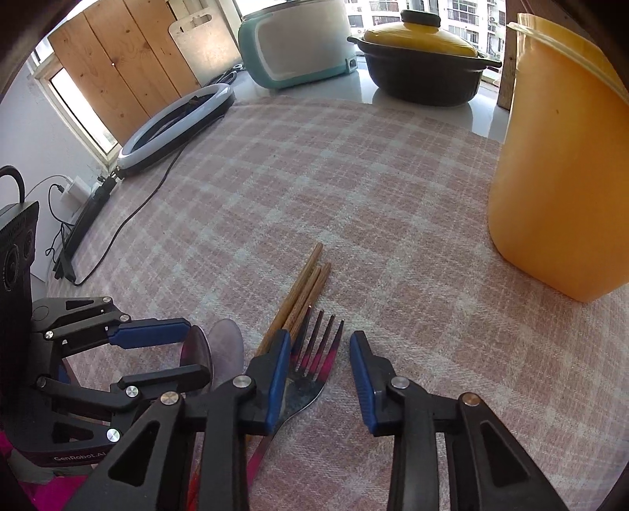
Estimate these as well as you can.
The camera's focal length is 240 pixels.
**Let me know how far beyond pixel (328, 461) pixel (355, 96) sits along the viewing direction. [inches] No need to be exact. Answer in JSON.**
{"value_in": 6}

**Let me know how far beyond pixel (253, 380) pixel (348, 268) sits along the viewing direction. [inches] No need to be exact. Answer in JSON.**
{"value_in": 3}

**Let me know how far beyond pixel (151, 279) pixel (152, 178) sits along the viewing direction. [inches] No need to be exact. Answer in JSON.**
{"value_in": 3}

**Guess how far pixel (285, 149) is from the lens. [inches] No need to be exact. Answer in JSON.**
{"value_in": 8}

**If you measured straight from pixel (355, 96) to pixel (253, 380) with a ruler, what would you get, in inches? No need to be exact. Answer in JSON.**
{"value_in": 13}

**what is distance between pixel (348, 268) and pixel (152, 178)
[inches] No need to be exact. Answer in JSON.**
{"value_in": 12}

